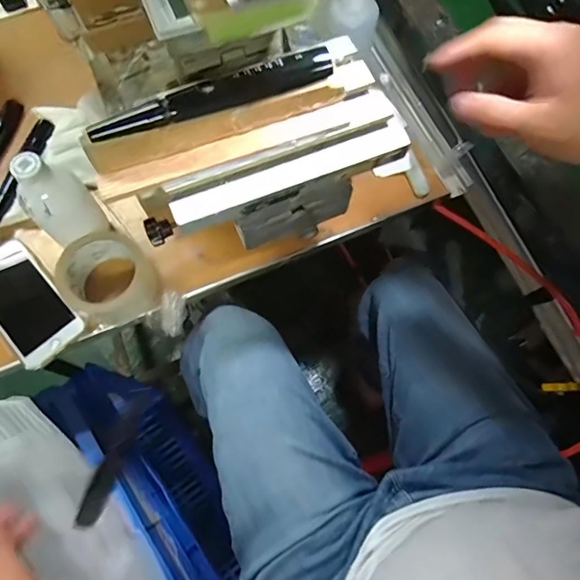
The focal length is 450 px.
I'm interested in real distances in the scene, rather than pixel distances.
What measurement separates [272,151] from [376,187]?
290 mm

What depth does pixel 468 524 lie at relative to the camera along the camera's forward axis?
0.37 meters

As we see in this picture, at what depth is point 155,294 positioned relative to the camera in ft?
1.77

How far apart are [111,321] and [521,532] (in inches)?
17.49

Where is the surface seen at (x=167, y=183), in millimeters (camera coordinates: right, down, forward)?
(-92, -79, 333)

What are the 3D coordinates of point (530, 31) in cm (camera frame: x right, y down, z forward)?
(16.2, -17.5, 30.1)

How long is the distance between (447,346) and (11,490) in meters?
0.51

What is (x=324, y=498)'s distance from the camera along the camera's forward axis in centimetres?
48.4

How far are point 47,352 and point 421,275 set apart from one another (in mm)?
500

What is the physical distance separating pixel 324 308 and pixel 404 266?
17.86 inches

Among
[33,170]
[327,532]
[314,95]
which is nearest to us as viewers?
[314,95]

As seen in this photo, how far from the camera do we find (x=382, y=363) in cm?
65.2

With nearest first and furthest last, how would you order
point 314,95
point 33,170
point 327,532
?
point 314,95, point 33,170, point 327,532

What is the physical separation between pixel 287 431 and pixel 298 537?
10.4cm

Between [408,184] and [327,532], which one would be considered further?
[408,184]

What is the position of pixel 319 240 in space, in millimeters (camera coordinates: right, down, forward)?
(38, -63, 572)

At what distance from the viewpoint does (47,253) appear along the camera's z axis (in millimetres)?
585

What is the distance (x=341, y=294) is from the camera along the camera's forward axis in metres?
1.07

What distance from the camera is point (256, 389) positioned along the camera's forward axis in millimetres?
492

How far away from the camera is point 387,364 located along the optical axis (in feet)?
2.10

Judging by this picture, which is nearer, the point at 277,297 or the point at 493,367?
the point at 493,367

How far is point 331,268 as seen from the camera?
106.4 cm

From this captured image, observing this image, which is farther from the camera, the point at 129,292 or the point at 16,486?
the point at 129,292
